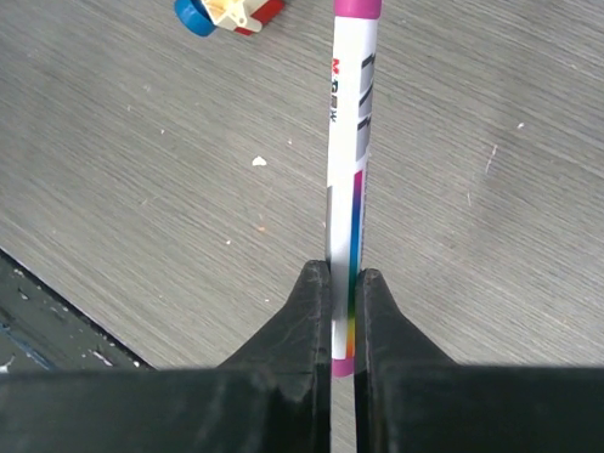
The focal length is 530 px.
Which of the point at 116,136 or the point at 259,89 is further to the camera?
the point at 116,136

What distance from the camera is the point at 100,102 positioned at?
0.416 m

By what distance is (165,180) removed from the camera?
400 mm

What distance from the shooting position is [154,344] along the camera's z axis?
428mm

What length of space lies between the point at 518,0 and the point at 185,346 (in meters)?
0.331

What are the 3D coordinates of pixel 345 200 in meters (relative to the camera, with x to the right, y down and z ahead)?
(0.011, -0.006, 0.130)

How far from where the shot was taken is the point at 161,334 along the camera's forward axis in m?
0.424

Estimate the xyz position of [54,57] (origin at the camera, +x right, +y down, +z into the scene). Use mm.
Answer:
(-193, -133, 430)

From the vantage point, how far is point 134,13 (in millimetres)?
390

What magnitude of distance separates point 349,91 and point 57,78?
381 mm

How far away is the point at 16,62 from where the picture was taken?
448 millimetres

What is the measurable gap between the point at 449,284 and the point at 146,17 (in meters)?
0.283

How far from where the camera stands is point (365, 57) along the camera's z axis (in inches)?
4.62

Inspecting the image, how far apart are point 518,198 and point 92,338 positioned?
0.355 metres

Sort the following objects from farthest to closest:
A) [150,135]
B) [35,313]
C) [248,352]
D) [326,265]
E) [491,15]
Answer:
1. [35,313]
2. [150,135]
3. [491,15]
4. [326,265]
5. [248,352]

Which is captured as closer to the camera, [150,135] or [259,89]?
[259,89]

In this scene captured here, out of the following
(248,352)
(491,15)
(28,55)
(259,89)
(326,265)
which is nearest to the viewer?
(248,352)

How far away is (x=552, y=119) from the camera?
10.92 inches

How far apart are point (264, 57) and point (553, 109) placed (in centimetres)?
18.5

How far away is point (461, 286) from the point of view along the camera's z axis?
1.031ft

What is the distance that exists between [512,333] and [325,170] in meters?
0.154

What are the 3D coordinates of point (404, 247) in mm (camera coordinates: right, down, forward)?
(65, 13, 326)

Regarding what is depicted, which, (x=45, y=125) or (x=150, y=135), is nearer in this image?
(x=150, y=135)
